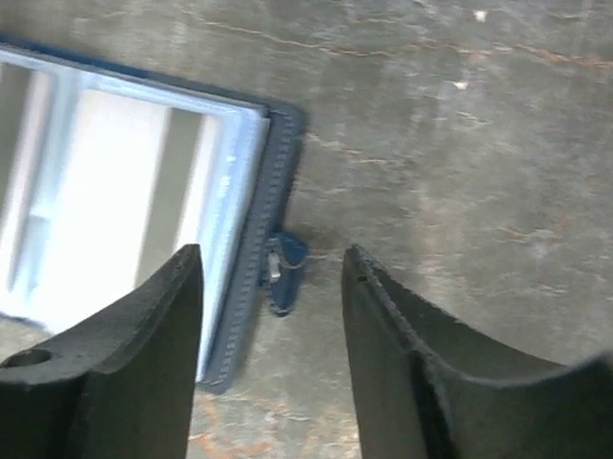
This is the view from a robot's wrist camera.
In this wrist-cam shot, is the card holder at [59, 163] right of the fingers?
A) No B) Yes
A) No
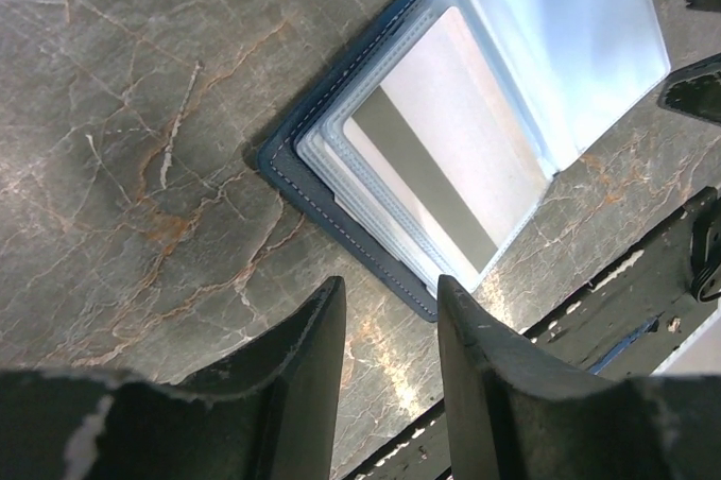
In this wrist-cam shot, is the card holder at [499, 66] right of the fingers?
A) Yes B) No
A) Yes
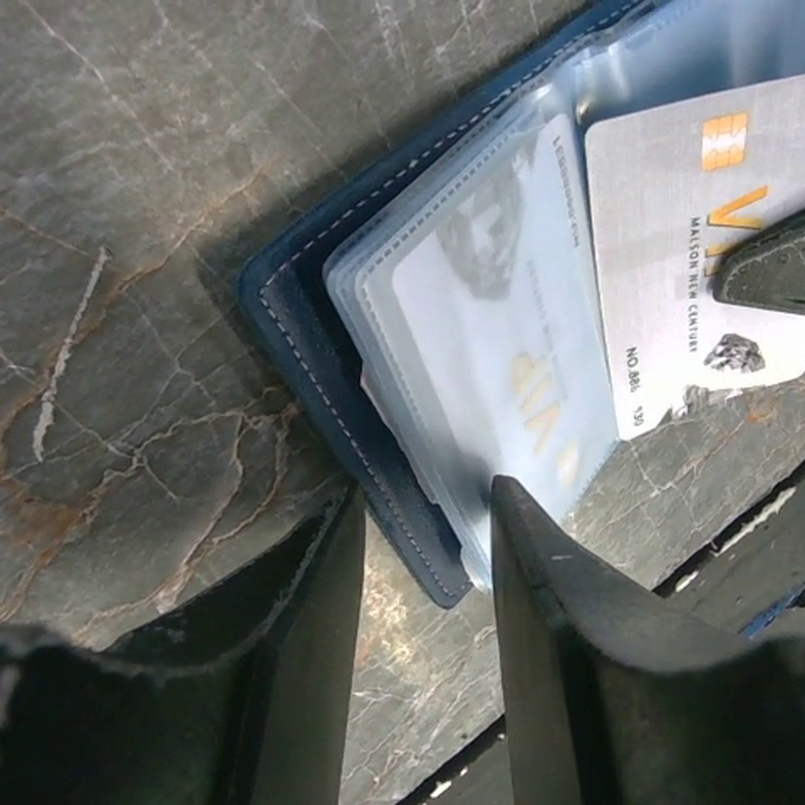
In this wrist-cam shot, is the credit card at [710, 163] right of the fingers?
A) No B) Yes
B) Yes
